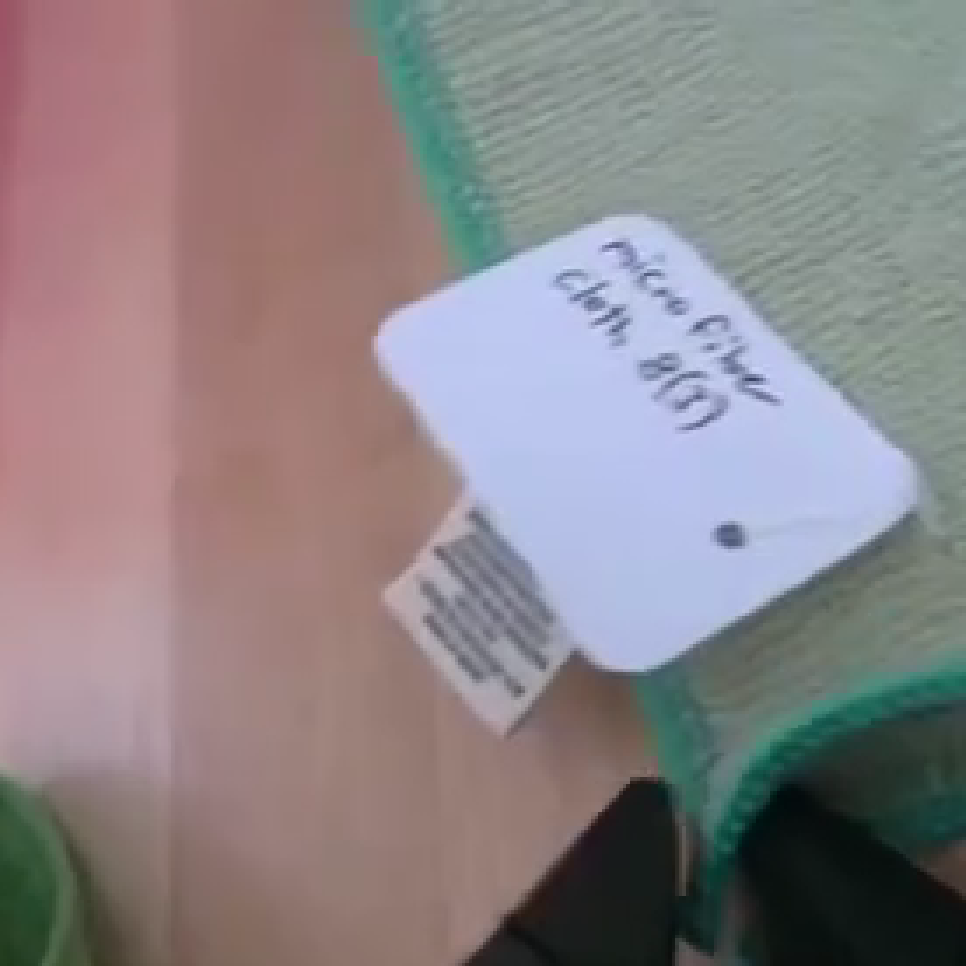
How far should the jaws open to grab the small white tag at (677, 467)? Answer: 0.033 meters
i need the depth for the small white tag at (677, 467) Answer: 0.106 meters
